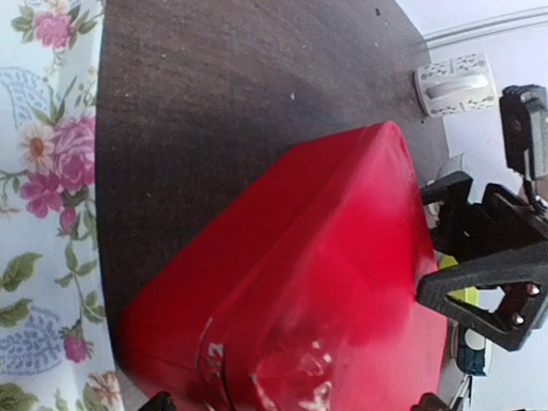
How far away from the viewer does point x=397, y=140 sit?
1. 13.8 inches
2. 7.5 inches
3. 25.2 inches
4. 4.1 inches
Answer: 2
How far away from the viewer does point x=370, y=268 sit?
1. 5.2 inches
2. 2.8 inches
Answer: 1
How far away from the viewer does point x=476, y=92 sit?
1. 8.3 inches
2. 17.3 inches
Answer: 2
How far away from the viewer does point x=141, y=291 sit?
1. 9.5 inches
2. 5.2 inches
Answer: 2
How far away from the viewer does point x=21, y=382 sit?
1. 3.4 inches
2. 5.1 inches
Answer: 1
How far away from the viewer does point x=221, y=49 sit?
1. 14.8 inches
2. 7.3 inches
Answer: 2
